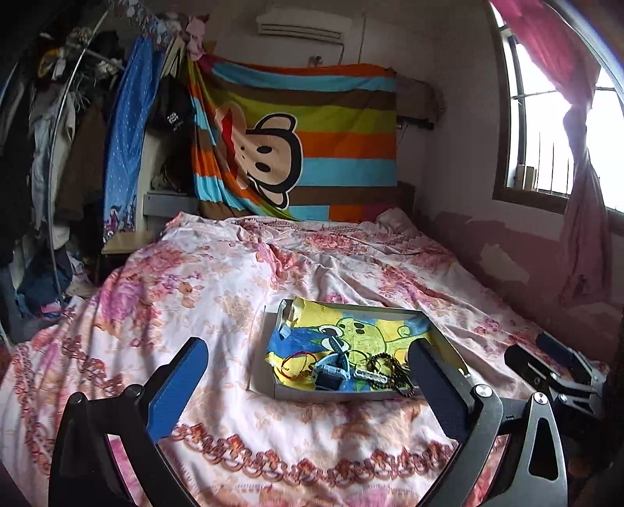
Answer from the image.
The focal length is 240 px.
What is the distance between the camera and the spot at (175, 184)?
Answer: 120.7 centimeters
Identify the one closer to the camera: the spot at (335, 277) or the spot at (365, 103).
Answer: the spot at (335, 277)
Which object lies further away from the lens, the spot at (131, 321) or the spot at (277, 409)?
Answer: the spot at (131, 321)
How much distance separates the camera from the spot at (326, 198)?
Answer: 166.1 centimeters
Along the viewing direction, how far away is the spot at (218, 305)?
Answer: 43.5 centimeters
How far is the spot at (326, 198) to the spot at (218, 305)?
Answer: 139.4 centimeters
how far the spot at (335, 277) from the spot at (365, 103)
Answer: 151.0 centimeters
